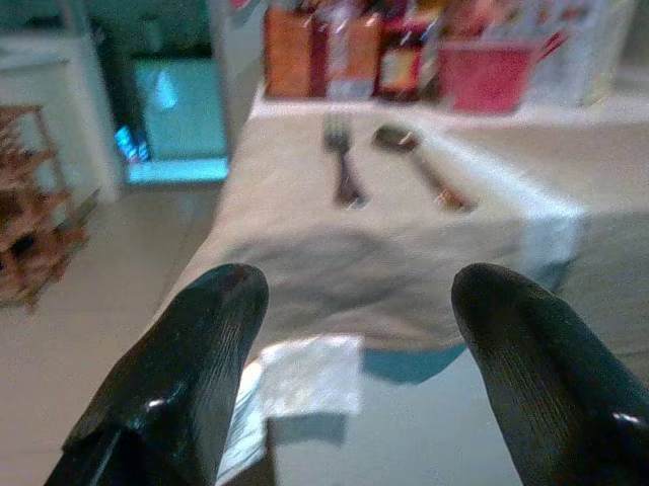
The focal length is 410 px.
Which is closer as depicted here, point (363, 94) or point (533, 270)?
point (533, 270)

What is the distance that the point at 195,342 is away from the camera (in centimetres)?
6.5

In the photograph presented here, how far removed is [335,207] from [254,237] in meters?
0.056

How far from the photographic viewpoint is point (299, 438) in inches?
14.18

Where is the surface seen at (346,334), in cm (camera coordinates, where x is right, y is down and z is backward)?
(1.2, 6.4, -28.5)

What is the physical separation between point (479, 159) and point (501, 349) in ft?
0.984

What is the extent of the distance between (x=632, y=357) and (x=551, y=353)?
14.18 inches

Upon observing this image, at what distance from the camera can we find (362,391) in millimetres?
339

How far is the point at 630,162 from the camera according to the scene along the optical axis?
0.340 metres

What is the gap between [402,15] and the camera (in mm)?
583

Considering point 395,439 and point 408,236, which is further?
point 395,439

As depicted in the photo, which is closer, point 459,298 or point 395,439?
point 459,298

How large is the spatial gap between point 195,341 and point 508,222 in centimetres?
22.8

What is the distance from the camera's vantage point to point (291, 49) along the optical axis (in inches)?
23.30

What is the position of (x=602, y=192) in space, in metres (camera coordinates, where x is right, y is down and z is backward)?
(0.187, -0.033, -0.281)

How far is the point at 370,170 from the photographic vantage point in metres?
0.324

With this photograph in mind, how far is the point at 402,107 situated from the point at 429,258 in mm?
391

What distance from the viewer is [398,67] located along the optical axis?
0.569 m

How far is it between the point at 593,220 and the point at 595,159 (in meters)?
0.123

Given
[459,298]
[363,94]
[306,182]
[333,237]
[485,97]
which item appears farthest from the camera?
[363,94]

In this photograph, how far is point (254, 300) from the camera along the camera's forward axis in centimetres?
9.7

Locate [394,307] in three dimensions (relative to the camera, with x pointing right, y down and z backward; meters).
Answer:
(0.043, 0.043, -0.269)

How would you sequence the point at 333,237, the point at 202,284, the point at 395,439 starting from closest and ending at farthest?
the point at 202,284 < the point at 333,237 < the point at 395,439
